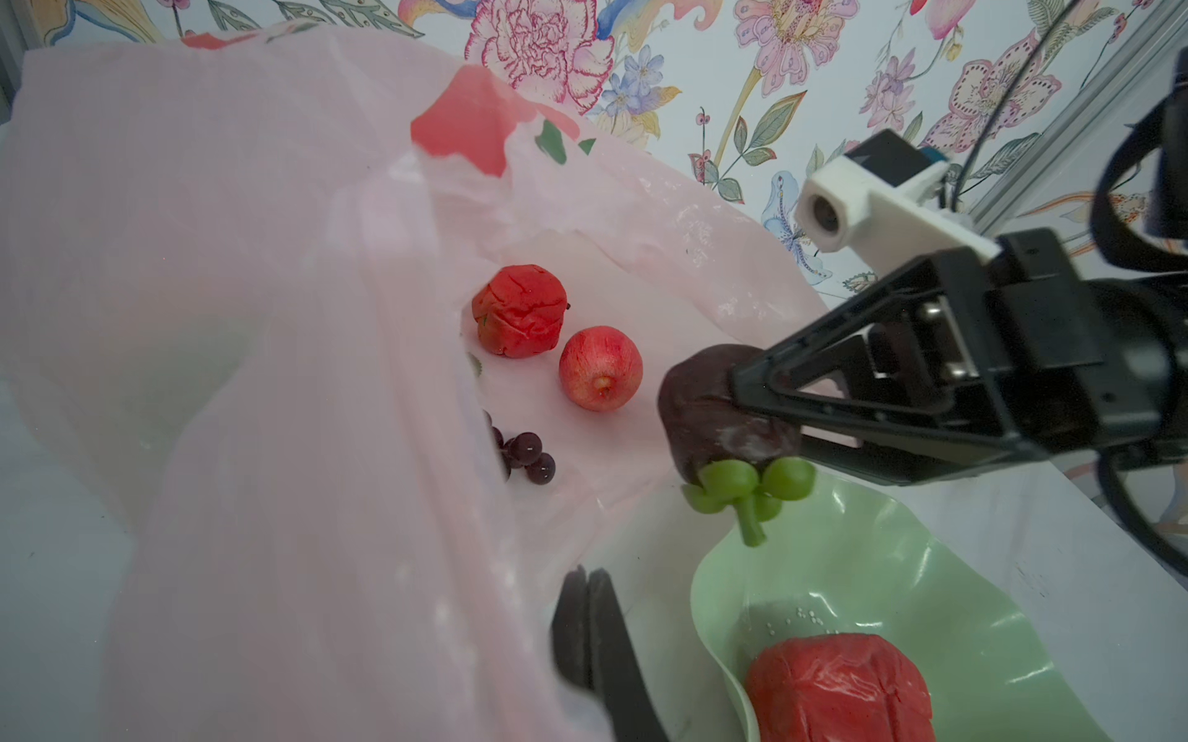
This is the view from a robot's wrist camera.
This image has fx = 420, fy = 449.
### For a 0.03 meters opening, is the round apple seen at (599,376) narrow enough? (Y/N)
N.

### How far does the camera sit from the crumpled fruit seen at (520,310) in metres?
Around 0.305 meters.

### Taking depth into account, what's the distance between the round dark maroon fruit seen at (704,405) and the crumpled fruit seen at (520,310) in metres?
Around 0.179 meters.

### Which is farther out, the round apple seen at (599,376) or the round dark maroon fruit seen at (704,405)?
The round apple.

